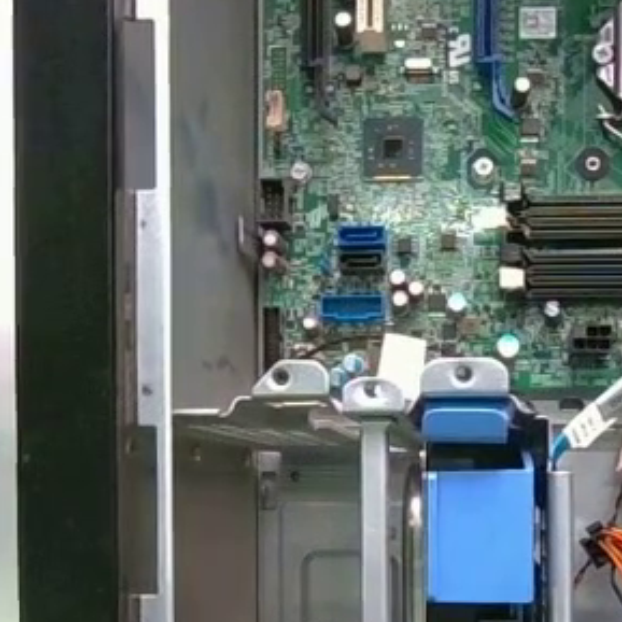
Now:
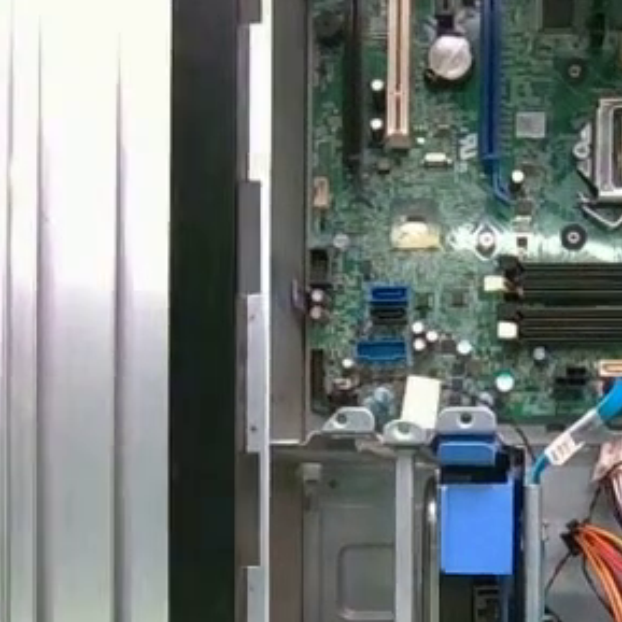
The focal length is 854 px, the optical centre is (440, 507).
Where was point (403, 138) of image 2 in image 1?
[377, 39]
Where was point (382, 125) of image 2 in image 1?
[350, 22]
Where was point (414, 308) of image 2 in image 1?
[393, 254]
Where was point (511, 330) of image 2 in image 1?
[516, 278]
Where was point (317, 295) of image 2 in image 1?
[270, 238]
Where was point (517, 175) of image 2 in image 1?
[522, 83]
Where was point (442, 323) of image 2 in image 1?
[428, 273]
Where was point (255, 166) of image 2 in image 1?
[145, 2]
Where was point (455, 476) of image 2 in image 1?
[449, 460]
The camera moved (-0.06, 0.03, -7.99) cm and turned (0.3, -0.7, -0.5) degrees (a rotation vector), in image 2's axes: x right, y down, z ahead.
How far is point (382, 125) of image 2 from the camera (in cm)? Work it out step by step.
In image 1: (350, 22)
Lens distortion: small
Corrected for the turn = (350, 22) rotated by (-0.3, 0.7, 0.5) degrees = (365, 28)
Parallax in y = 28 - 125 = -97 px
Pixels from centre = 28 - 507 = -479 px
Depth = (focal length * move down - pixels from centre * move ahead) / parallax = (854 * 0.03 - (-479) * (-7.99)) / (-97) = (25.62 - 3827.21) / (-97) = -3801.59 / (-97) = 39.2 cm
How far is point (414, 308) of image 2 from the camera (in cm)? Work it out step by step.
In image 1: (393, 254)
Lens distortion: small
Corrected for the turn = (393, 254) rotated by (-0.3, 0.7, 0.5) degrees = (406, 259)
Parallax in y = 259 - 308 = -49 px
Pixels from centre = 259 - 507 = -248 px
Depth = (focal length * move down - pixels from centre * move ahead) / parallax = (854 * 0.03 - (-248) * (-7.99)) / (-49) = (25.62 - 1981.52) / (-49) = -1955.9 / (-49) = 39.9 cm
